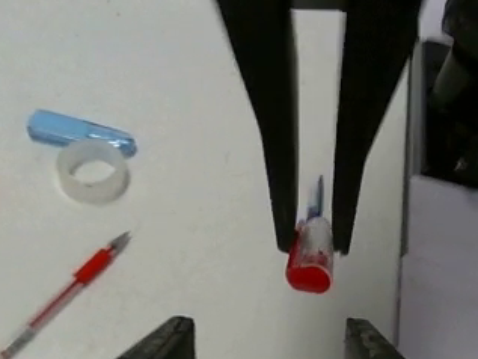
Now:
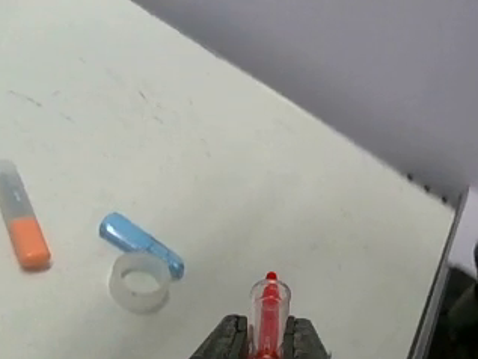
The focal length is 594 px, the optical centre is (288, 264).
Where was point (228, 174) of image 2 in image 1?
[147, 27]
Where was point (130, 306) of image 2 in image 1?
[91, 200]
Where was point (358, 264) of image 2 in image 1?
[321, 74]
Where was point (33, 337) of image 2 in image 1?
[2, 266]
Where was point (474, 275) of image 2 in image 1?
[447, 41]
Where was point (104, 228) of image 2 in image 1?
[33, 130]
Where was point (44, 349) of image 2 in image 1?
[17, 274]
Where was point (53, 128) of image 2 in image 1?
out of view
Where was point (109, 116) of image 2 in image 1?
out of view
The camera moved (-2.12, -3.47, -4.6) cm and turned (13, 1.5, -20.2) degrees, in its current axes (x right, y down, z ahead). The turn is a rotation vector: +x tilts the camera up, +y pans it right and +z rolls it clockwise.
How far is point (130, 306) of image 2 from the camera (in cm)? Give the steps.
Match in image 1: (91, 200)
Lens distortion: small
With the camera's turn undone = (91, 200) rotated by (-13, -1.5, 20.2) degrees = (87, 266)
Shift in x = 87 − 130 = -43 px
Pixels from centre = 87 − 288 = -201 px
Depth = (focal length × move right − pixels from centre × move ahead) / shift = (594 × (-2.12) − (-201) × (-4.6)) / (-43) = (-1259.28 − 924.6) / (-43) = -2183.88 / (-43) = 50.8 cm
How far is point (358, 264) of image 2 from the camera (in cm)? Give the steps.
Match in image 1: (321, 74)
Lens distortion: small
With the camera's turn undone = (321, 74) rotated by (-13, -1.5, 20.2) degrees = (342, 231)
Shift in y = 231 − 264 = -33 px
Pixels from centre = 231 − 264 = -33 px
Depth = (focal length × move down − pixels from centre × move ahead) / shift = (594 × (-3.47) − (-33) × (-4.6)) / (-33) = (-2061.18 − 151.8) / (-33) = -2212.98 / (-33) = 67.1 cm
